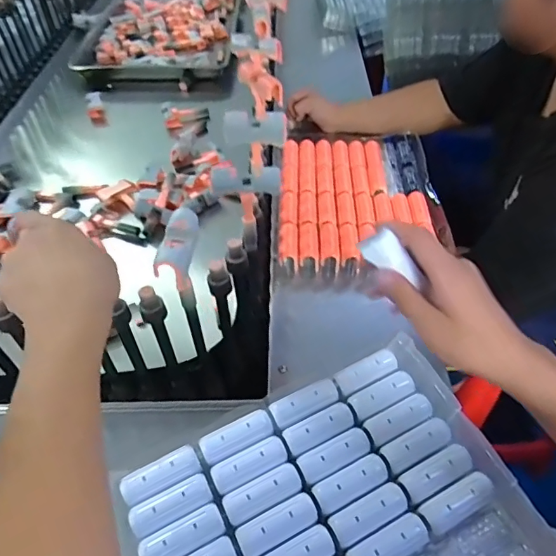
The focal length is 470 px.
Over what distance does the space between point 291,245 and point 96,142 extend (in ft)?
3.28

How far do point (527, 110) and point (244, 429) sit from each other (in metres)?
0.75

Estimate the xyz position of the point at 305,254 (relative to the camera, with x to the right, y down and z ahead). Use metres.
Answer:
(0.044, -0.037, 0.734)

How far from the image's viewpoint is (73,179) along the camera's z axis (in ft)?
4.71

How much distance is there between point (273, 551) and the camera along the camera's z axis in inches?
16.59

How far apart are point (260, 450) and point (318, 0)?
60.66 inches

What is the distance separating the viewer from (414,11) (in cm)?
104.2

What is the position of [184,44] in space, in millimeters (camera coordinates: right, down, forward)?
(-269, -675, 1373)

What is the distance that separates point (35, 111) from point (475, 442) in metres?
1.28

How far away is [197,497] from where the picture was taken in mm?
454

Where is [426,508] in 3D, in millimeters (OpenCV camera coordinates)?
(142, 220, 444)

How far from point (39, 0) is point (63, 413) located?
1390mm

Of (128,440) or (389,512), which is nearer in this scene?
(389,512)

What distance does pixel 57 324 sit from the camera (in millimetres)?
317

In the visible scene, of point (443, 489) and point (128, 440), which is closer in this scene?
point (443, 489)

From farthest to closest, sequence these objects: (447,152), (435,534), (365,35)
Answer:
(365,35)
(447,152)
(435,534)

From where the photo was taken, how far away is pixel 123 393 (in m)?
0.62

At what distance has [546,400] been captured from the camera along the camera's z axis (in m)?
0.35

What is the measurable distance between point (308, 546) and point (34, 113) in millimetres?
1239

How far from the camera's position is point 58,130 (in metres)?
1.36

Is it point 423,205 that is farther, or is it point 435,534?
point 423,205

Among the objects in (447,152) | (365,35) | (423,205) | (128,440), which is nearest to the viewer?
(128,440)

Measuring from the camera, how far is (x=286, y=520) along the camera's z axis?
0.43m
